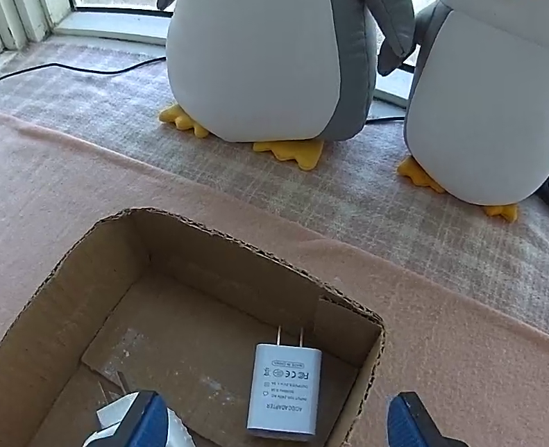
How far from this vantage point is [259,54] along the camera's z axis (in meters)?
0.291

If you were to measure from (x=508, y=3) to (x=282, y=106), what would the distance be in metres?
0.178

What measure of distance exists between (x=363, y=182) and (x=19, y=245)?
0.916 feet

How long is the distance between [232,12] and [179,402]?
257 millimetres

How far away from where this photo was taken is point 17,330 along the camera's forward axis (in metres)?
0.192

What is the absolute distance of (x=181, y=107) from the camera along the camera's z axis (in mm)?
364

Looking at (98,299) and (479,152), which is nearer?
(98,299)

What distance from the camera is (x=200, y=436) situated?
21.1 cm

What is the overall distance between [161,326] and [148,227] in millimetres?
61

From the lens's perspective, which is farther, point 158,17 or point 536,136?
point 158,17

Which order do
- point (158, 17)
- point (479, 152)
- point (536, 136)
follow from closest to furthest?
1. point (536, 136)
2. point (479, 152)
3. point (158, 17)

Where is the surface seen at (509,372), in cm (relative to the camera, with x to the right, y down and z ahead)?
(15.2, 9.1, 23.4)

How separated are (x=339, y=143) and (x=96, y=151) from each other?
21.3 centimetres

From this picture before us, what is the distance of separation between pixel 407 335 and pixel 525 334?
88mm

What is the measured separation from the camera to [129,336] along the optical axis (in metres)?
0.246

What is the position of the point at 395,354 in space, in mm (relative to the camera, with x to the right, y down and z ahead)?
(74, 78, 245)

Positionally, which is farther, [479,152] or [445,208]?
[445,208]

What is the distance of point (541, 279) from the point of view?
280 millimetres

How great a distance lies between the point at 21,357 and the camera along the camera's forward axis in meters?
0.197

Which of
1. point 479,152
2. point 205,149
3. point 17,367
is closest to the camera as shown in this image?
point 17,367

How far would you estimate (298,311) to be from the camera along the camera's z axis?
0.744 feet

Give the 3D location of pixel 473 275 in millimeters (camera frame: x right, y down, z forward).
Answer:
(142, 34, 281)

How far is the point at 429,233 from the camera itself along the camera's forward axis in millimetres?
303
